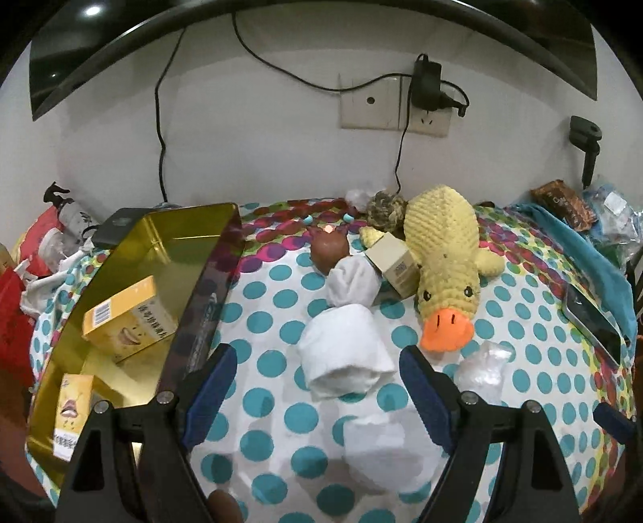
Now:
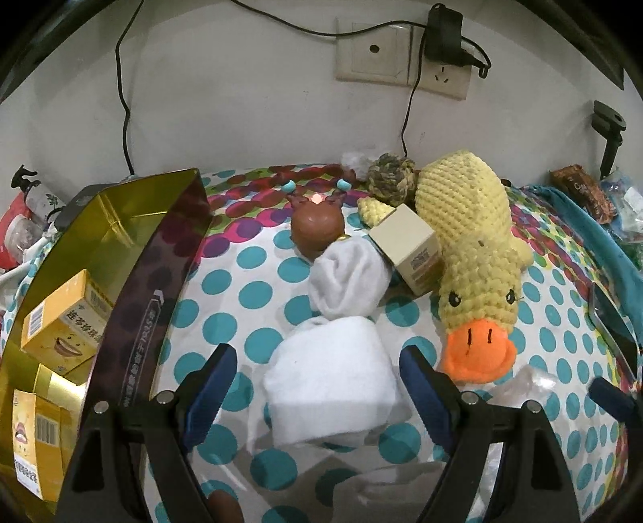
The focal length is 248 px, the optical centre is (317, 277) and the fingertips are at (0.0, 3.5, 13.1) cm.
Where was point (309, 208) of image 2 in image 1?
[323, 236]
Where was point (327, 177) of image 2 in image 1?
[335, 210]
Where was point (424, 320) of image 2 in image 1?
[408, 314]
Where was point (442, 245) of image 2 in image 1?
[419, 259]
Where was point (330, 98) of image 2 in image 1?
[336, 143]
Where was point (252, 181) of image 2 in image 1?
[275, 213]
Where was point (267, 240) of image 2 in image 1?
[291, 260]
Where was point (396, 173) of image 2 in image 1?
[387, 207]
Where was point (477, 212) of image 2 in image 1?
[446, 234]
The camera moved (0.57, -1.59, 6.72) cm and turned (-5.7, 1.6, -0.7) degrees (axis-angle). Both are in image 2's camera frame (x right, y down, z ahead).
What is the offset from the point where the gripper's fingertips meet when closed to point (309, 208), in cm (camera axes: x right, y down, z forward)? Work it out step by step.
In image 1: (323, 236)
Lens distortion: small
With the camera's turn undone = (323, 236) rotated by (5.7, -1.6, 0.7) degrees = (317, 210)
Parallax in x = 317 − 309 = 8 px, too small to triangulate
Depth ≈ 17.4 cm
Right of the camera ≈ -0.6 cm
Down from the camera ≈ -5.0 cm
Offset = (right, down, depth) − fingertips = (-0.6, -5.0, 17.4) − (0.0, 3.5, 13.1) = (-0.6, -8.5, 4.3) cm
Is that point where the fingertips would close? no
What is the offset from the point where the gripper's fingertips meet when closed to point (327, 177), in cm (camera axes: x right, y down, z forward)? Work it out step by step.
In image 1: (335, 210)
Lens distortion: small
With the camera's turn undone = (335, 210) rotated by (5.7, -1.6, 0.7) degrees = (330, 183)
Parallax in y = 183 − 177 = 6 px, too small to triangulate
Depth ≈ 27.4 cm
Right of the camera ≈ 1.2 cm
Down from the camera ≈ -11.8 cm
Offset = (right, down, depth) − fingertips = (1.2, -11.8, 27.4) − (0.0, 3.5, 13.1) = (1.2, -15.3, 14.3) cm
Is that point where the fingertips would close? no
